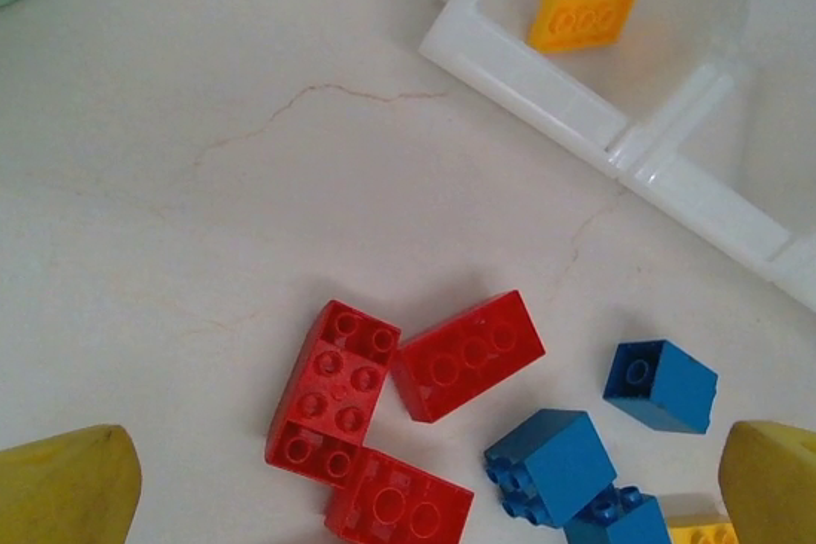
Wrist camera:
[request] Turn the image upside down: which of the blue brick @ <552, 464> or the yellow lego @ <574, 18> would now appear higher?
[reply] The blue brick
[request] Suppose the left side of the image were blacked out. Would the yellow lego @ <574, 18> be hidden?
[reply] No
